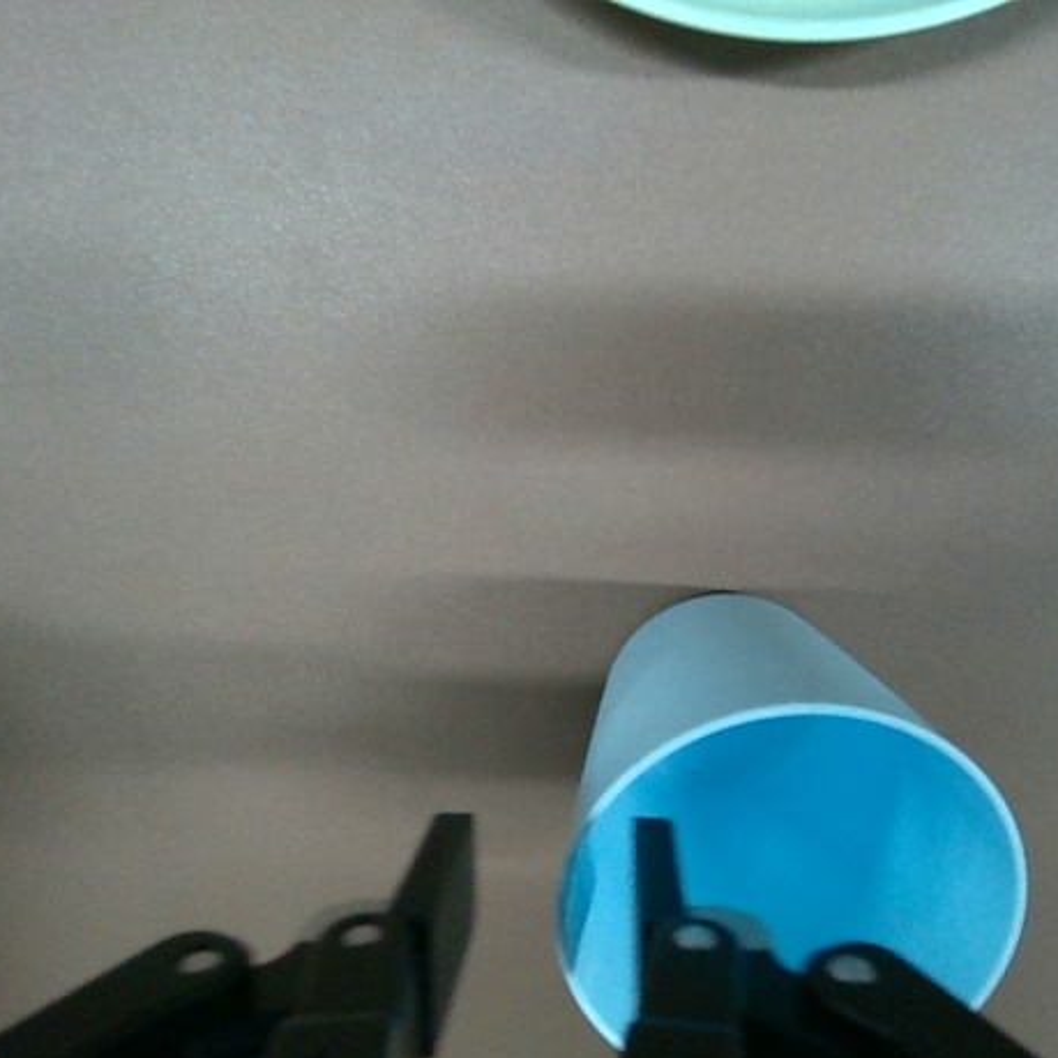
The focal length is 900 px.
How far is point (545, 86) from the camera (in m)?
0.183
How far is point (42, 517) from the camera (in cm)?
20.6
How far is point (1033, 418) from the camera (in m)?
0.206
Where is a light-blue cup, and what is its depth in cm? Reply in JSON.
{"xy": [833, 824], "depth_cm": 20.2}
